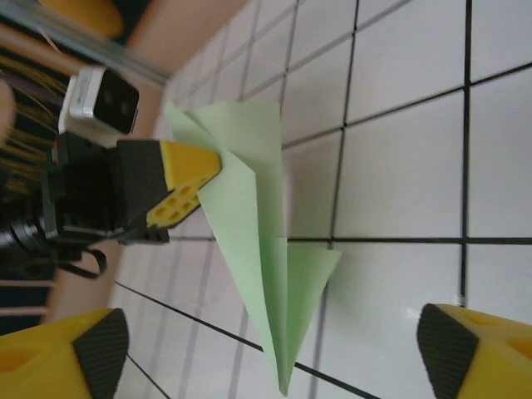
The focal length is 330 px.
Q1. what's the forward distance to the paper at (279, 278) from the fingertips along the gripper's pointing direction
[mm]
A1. about 92 millimeters

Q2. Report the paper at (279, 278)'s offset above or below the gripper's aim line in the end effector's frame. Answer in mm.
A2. down 59 millimeters

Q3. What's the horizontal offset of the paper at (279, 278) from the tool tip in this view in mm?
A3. right 6 millimeters

